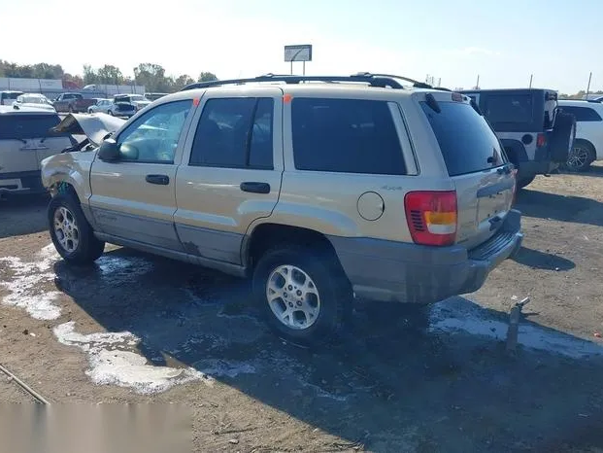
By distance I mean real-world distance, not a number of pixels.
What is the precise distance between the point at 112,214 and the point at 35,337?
147cm

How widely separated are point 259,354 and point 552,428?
206cm

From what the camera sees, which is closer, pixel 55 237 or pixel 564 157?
pixel 55 237

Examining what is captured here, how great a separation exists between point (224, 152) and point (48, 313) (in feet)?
7.25

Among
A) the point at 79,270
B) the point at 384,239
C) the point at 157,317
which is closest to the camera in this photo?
the point at 384,239

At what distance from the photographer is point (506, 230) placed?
4.66 m

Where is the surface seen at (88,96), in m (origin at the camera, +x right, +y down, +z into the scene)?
(-18.74, -11.42, 47.61)

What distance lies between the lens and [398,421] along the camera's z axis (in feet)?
10.8

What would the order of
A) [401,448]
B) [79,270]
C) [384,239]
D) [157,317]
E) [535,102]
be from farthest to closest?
[535,102], [79,270], [157,317], [384,239], [401,448]

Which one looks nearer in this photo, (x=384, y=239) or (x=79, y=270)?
(x=384, y=239)

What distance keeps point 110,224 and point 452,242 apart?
3515mm

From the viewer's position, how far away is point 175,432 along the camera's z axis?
321 cm

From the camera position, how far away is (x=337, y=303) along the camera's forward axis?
400cm

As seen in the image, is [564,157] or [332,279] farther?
[564,157]

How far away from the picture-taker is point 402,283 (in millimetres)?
3697

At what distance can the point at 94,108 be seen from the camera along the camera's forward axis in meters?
35.9

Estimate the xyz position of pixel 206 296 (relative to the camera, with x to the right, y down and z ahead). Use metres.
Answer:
(-0.94, 0.69, 5.34)

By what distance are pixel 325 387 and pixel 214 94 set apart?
2611 mm

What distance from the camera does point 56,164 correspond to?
6085 millimetres

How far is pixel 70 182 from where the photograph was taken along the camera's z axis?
5.87 metres

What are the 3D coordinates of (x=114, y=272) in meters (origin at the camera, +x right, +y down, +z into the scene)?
(-2.08, 0.51, 5.99)

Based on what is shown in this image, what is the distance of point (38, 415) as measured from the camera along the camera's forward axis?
3.33m

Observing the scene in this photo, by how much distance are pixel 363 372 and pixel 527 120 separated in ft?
25.5
